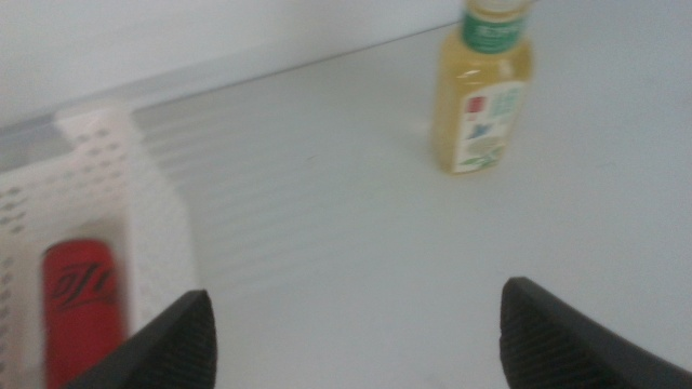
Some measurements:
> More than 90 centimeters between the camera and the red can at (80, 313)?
nope
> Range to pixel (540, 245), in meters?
0.415 meters
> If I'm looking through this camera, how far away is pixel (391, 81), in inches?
20.6 inches
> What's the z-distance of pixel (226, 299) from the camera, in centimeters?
43.1 centimeters
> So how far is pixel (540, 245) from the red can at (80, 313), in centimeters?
36.4 centimeters
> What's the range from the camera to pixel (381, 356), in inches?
15.3 inches
